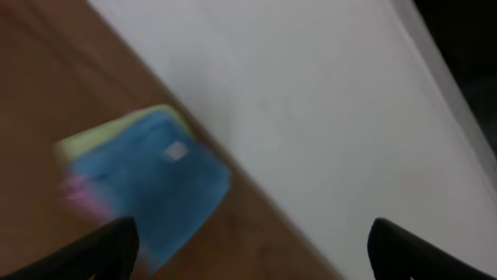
- How much lateral travel brings the tool tip in line with the blue cloth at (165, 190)? (Unit: metres) Answer in JSON. Count right as positive.
- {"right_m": -0.108}
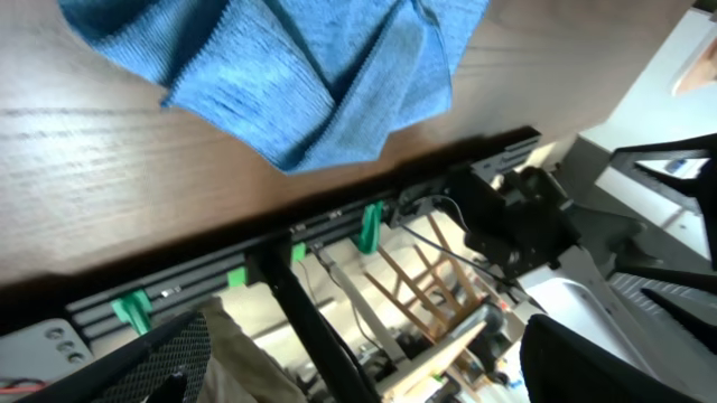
- How much lateral travel brings the tool tip in line with the blue cloth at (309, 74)? (Unit: metres) Answer in JSON. Use signs: + is right.
- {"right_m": -0.033}
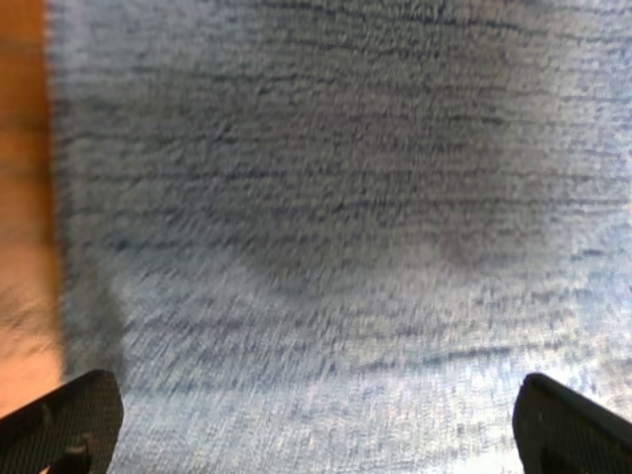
- How much lateral travel brings the tool tip in line with the cloth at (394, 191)? (Unit: metres) Answer in JSON. Positive means right.
- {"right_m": 0.022}
